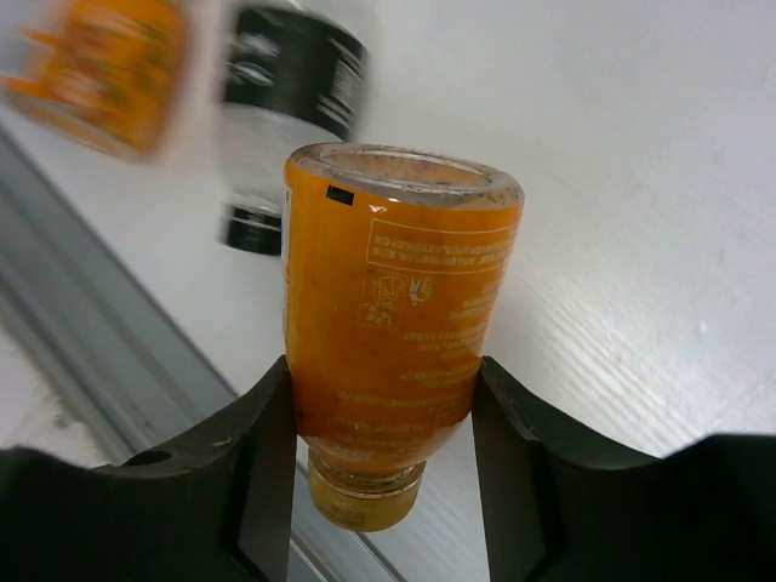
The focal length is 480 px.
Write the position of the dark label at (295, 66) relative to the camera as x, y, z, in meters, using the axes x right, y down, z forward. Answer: (-0.041, -0.095, 0.197)
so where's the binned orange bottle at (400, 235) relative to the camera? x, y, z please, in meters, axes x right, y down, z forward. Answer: (0.001, -0.012, 0.099)
